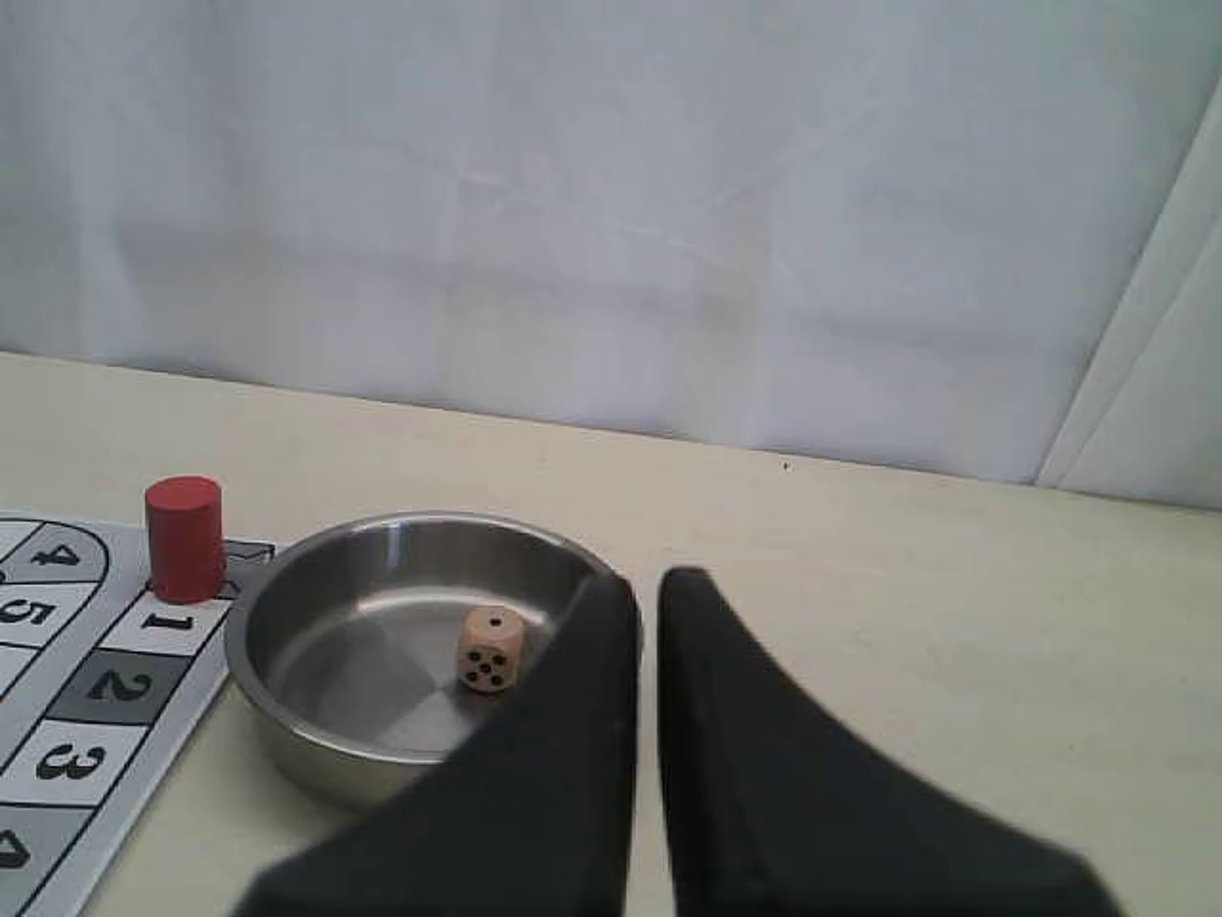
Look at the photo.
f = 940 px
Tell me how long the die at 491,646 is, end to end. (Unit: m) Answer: approximately 0.040 metres
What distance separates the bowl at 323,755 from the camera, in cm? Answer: approximately 34.1 centimetres
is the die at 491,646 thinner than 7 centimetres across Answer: yes
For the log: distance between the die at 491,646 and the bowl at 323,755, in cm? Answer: approximately 10.0 centimetres
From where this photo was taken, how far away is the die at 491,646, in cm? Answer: approximately 42.6 centimetres
